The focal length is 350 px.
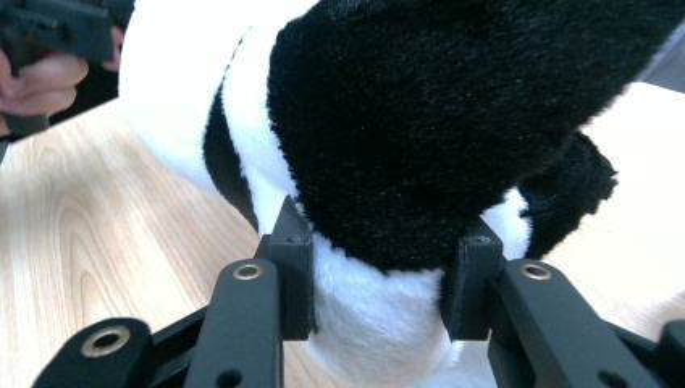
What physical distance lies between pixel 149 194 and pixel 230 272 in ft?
0.92

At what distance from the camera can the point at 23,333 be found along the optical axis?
23.1cm

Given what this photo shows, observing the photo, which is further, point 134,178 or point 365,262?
point 134,178

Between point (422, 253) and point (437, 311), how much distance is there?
1.8 cm

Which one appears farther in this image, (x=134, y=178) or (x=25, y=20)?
(x=134, y=178)

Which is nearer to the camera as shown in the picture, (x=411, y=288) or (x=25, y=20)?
(x=411, y=288)

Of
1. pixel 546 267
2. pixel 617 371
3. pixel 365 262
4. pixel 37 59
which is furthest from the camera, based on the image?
pixel 37 59

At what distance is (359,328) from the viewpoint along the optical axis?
10.5 centimetres

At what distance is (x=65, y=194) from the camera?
32.4 centimetres

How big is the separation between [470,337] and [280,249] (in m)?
0.05

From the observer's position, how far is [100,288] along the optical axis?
0.811ft

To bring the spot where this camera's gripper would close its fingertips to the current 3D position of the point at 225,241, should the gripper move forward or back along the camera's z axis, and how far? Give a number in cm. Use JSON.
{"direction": "forward", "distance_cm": 14.7}

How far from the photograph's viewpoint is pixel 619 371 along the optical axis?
0.05 metres

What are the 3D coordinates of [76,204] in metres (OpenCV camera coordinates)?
(-0.237, 0.009, 0.313)

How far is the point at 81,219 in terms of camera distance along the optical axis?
0.980 feet

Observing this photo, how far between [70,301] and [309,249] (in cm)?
25.3

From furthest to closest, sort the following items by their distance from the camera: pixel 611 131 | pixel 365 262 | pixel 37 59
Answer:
pixel 611 131, pixel 37 59, pixel 365 262

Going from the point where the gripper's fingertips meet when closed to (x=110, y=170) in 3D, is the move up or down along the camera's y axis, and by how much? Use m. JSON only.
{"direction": "up", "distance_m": 0.032}

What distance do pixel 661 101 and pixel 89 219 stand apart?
0.50 metres

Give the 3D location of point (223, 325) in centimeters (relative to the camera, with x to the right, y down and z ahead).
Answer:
(-1.8, 2.0, 5.4)

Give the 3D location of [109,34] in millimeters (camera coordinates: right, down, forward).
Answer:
(-111, -77, 167)

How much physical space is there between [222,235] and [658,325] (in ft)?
0.89

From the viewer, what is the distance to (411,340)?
106 millimetres

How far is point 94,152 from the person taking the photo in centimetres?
36.4

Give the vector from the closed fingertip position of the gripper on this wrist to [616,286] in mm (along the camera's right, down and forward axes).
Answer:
(148, 44, 86)

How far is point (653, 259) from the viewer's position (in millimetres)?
206

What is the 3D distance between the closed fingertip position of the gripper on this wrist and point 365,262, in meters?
0.02
